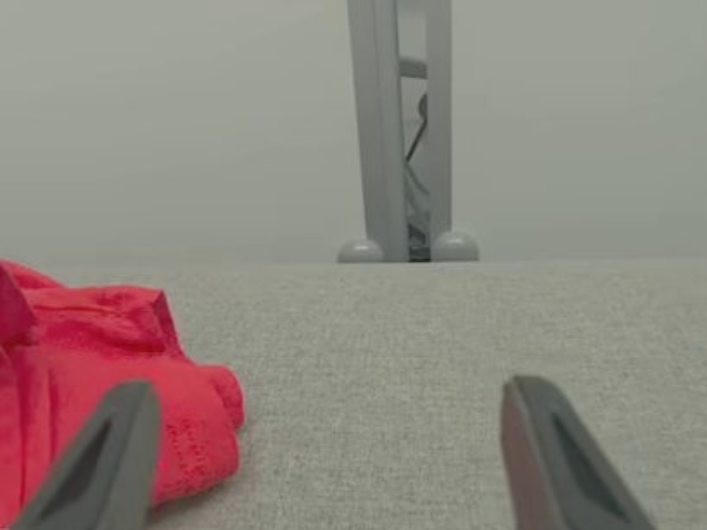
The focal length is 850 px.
What distance is pixel (249, 461) from the camera at? Roughly is fine. Answer: 256 millimetres
Which of these is closer to the viewer: pixel (564, 520) or pixel (44, 170)? Answer: pixel (564, 520)
Which sits further from the lens, pixel (412, 363) or pixel (325, 282)? Answer: pixel (325, 282)
Answer this for the image: pixel (327, 396) closer to the camera than pixel (337, 247)? Answer yes or no. Answer: yes
